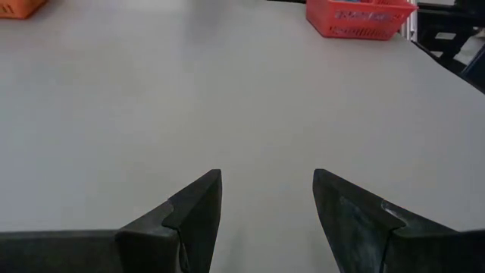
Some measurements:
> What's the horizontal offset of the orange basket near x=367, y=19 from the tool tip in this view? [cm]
18 cm to the right
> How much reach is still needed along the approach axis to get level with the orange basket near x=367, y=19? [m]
About 0.32 m
